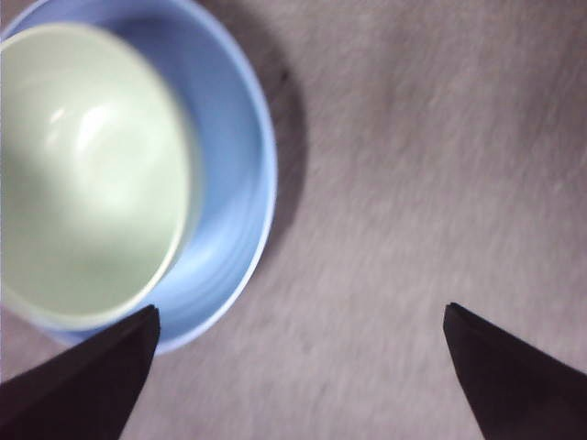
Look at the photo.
Question: Report the depth value at the bowl at [87, 175]. Give it in centimeters.
Answer: approx. 25.4cm

Question: Report the depth value at point [500, 235]. Give it in centimeters.
Answer: approx. 20.5cm

Question: Report the depth value at point [422, 302]. Give it in centimeters.
Answer: approx. 21.8cm

